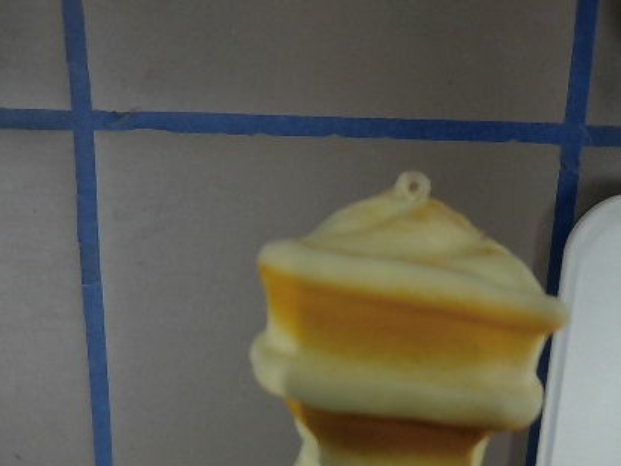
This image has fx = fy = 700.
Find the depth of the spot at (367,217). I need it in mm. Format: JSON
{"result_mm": 140}
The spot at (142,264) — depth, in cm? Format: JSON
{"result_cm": 36.4}
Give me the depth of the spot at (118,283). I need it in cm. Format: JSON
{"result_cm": 36.8}
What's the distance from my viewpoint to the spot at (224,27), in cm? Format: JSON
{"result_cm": 33.1}
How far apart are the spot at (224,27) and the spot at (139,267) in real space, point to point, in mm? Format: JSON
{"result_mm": 127}
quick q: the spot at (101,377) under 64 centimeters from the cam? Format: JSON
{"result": true}
